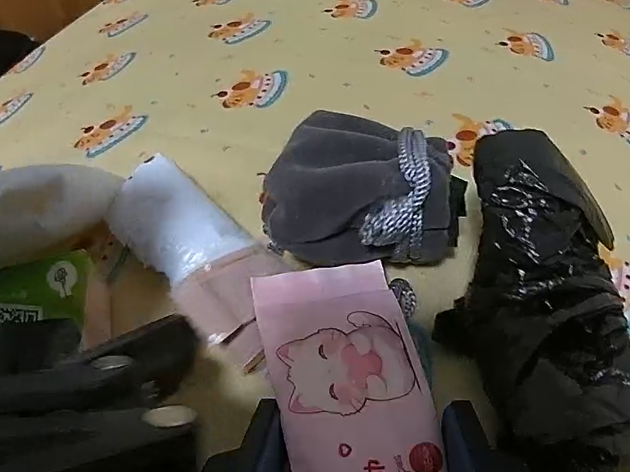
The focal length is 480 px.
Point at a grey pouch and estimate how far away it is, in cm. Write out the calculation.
Location: (361, 213)
Edges: (261, 189), (451, 187)
Size in the image = sqrt((451 - 261)^2 + (189 - 187)^2) = 190 px
True size: about 5.5 cm
Distance = focal length * true size / size in the image = 480 * 5.5 / 190 = 13.9 cm
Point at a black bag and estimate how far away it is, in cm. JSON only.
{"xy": [555, 322], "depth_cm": 11.2}
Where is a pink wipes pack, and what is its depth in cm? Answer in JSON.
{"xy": [361, 407], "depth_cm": 11.2}
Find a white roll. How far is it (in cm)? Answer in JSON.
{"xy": [183, 221], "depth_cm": 14.6}
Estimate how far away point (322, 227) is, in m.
0.129
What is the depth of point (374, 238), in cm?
12.8
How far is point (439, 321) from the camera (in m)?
0.140
